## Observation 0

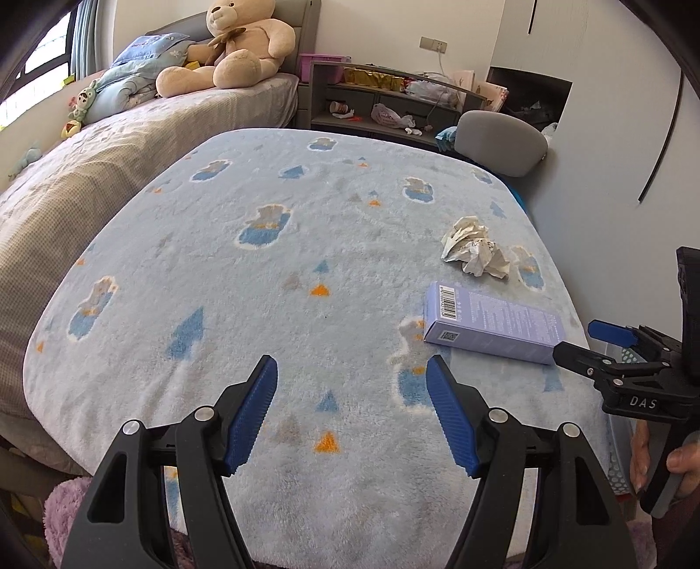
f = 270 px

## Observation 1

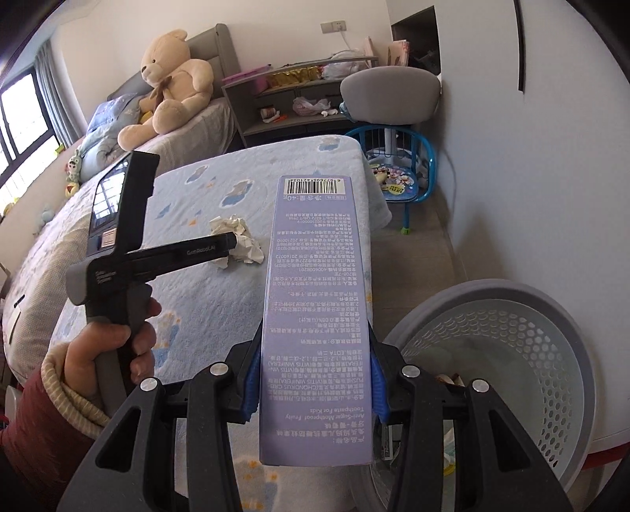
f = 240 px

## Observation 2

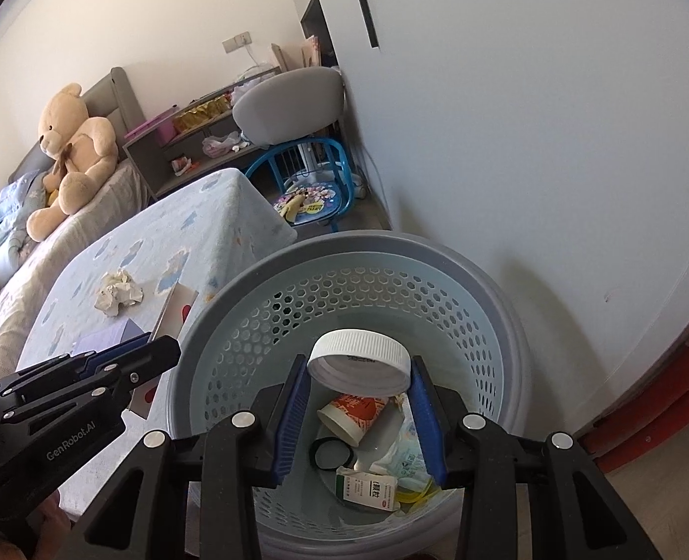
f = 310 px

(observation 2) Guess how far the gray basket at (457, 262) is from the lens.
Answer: 220 mm
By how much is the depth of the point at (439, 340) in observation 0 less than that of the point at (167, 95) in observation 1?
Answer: 860 mm
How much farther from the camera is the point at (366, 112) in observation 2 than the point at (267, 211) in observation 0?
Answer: 386 mm
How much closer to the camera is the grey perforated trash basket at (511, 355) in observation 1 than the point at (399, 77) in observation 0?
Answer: 973 mm
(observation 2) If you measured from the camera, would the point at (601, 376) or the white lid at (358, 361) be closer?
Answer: the white lid at (358, 361)
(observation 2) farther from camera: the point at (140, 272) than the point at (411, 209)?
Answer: no
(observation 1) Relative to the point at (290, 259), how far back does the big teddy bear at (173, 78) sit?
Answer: 909 mm
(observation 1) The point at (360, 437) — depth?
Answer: 72 mm
